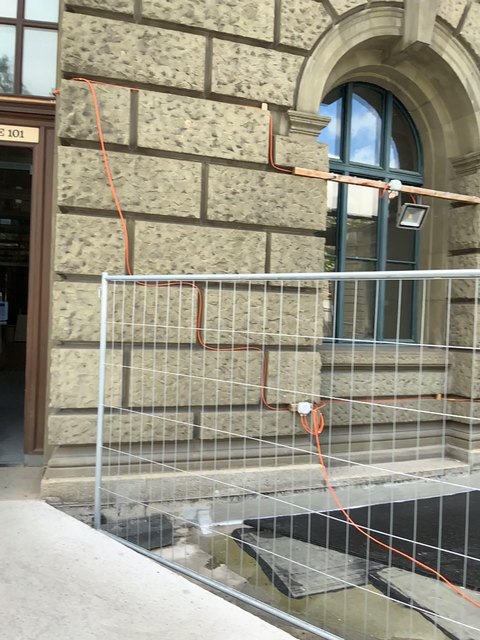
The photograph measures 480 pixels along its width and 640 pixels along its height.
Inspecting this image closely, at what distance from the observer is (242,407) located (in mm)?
4457

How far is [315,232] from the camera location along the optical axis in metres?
4.68

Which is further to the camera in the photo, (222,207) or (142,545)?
(222,207)

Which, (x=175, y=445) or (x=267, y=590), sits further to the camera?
(x=175, y=445)

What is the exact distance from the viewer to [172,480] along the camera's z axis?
13.9ft

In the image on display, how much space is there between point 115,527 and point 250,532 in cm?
103

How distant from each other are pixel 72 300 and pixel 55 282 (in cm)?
19

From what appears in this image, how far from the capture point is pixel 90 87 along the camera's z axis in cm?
405

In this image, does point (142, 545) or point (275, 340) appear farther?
point (275, 340)

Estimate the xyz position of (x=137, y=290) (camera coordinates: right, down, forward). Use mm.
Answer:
(-806, -219, 4156)

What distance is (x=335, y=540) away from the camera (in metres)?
4.09

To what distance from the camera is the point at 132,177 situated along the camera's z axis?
416 centimetres

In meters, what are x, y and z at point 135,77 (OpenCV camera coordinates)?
(-0.83, -1.87, 4.16)

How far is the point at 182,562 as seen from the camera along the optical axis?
3.65 meters

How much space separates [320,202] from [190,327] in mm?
1599

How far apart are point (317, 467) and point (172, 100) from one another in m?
3.29

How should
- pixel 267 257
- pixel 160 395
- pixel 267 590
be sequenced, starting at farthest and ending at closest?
pixel 267 257, pixel 160 395, pixel 267 590

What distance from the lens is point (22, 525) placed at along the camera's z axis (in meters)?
3.49

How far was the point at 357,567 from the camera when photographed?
3.67 metres

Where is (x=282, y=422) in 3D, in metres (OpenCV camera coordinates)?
(0.36, 0.90, 4.61)

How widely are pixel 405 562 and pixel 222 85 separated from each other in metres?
3.91

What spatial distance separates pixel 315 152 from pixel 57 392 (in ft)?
9.65

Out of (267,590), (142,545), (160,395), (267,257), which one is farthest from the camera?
(267,257)
